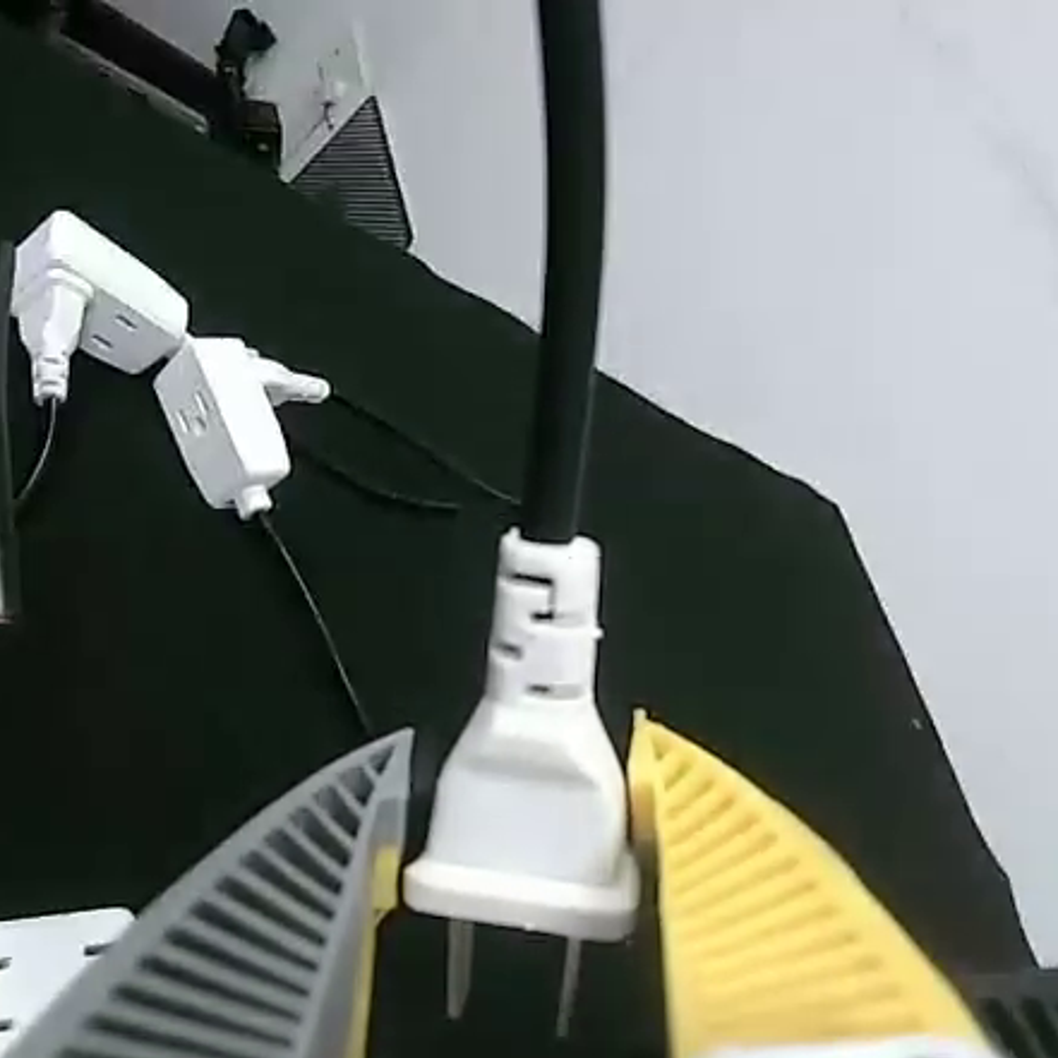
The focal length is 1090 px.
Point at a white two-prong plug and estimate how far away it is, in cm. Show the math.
Location: (526, 852)
Endpoints: (514, 927), (582, 537)
Size in the image = sqrt((582 - 514)^2 + (927 - 537)^2) = 396 px
Real size: about 4.0 cm
Distance = focal length * real size / size in the image = 1090 * 4.0 / 396 = 11.0 cm
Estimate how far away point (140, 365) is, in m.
0.35
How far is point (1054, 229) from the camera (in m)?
0.78
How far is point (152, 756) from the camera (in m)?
0.29
